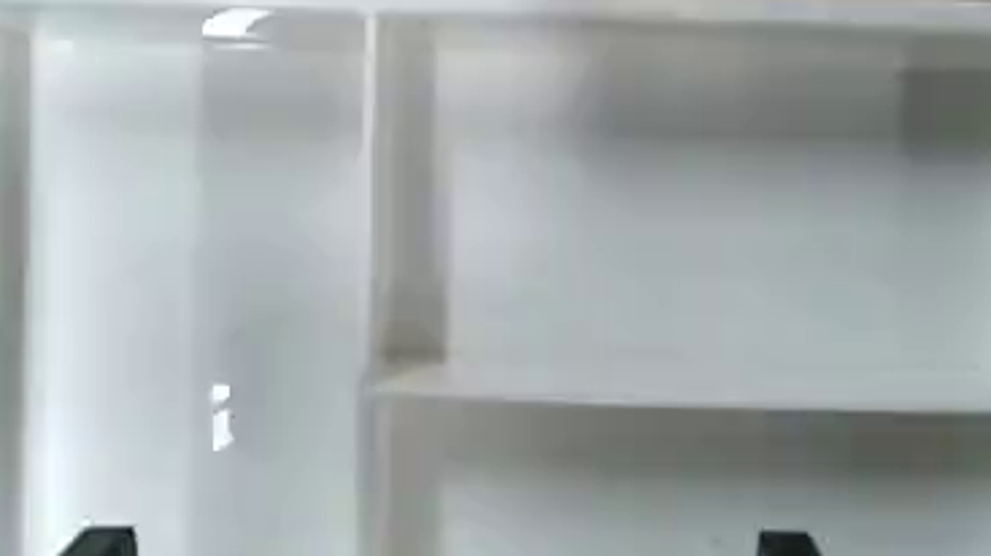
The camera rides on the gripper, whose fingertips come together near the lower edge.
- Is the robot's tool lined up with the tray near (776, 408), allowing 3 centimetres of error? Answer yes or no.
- No
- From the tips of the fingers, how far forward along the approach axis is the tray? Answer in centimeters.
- Something like 5.6 centimetres.
